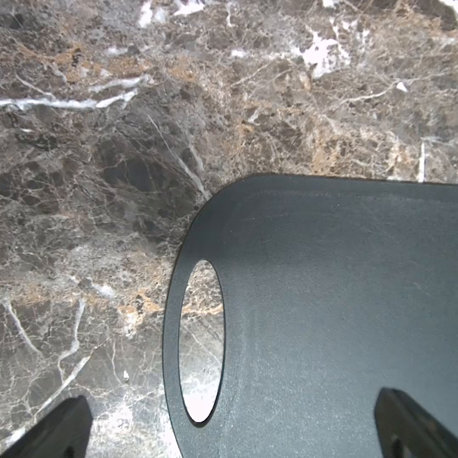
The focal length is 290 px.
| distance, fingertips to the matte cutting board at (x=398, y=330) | 164 millimeters |
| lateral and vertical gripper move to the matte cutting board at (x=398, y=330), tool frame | 124 millimeters to the right / 53 millimeters down |
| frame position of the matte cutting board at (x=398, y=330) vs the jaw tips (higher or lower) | higher |
